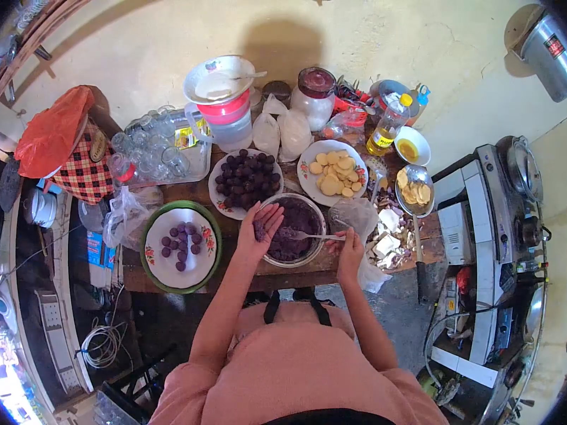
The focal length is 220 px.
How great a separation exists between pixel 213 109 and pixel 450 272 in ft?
6.337

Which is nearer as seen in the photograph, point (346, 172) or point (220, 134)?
point (220, 134)

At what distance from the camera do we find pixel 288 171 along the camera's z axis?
645 mm

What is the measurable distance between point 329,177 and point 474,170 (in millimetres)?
1105

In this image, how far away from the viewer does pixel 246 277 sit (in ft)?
1.321

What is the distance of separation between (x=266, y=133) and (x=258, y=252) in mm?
330

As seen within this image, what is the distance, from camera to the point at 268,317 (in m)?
0.401

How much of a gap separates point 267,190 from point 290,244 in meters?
0.158

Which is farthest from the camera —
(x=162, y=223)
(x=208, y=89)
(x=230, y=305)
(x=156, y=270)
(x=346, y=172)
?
(x=346, y=172)

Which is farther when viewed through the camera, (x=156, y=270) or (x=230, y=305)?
(x=156, y=270)

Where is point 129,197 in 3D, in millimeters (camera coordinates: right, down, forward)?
(-397, -39, 460)

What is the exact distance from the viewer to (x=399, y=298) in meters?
1.317

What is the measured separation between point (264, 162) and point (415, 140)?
0.546m

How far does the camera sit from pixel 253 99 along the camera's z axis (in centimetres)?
59.7

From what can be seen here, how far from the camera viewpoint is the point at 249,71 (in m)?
0.401

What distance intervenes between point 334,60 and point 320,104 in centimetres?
14.7

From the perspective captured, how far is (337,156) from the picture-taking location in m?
0.611

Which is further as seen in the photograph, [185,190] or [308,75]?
[185,190]

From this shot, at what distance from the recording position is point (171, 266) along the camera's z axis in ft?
1.701

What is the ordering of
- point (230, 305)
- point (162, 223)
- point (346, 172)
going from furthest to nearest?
1. point (346, 172)
2. point (162, 223)
3. point (230, 305)

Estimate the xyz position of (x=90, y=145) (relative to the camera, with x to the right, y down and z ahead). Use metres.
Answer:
(-0.628, -0.220, 0.475)

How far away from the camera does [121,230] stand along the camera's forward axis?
0.519 m

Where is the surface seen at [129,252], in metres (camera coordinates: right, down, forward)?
(-0.497, 0.128, 0.571)
